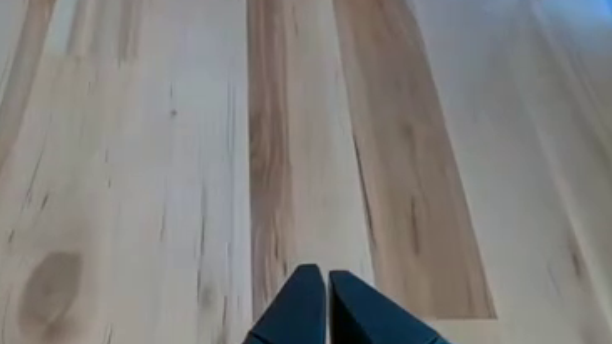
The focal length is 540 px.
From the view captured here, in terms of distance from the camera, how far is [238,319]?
0.18m

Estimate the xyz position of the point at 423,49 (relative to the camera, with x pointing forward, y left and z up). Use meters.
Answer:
(0.272, -0.058, 0.060)

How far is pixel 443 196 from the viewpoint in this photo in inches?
8.71

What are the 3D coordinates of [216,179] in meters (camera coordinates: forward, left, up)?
(0.207, 0.034, -0.003)

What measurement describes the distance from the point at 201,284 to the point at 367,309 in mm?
110

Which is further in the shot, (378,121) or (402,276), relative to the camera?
(378,121)

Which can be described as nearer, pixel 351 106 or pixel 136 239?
pixel 136 239

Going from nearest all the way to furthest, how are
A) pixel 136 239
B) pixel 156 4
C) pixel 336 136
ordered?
pixel 136 239
pixel 336 136
pixel 156 4

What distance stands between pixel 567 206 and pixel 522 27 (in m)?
0.11

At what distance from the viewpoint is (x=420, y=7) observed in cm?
29.1

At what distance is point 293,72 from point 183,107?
5.4cm

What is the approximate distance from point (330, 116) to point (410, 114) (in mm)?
37

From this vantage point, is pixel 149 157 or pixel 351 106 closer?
pixel 149 157

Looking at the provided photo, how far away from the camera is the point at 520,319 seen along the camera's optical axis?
19.5 centimetres

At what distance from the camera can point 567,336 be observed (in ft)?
0.64

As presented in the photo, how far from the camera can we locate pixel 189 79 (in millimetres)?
234

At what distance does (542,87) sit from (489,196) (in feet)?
0.26

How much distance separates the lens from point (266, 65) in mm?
247

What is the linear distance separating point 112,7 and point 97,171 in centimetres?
9.3

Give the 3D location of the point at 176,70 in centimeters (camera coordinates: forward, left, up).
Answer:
(23.6, 5.6, 4.4)

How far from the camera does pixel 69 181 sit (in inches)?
7.70

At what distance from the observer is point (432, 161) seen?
9.09 inches

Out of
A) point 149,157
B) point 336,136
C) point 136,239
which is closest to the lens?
point 136,239
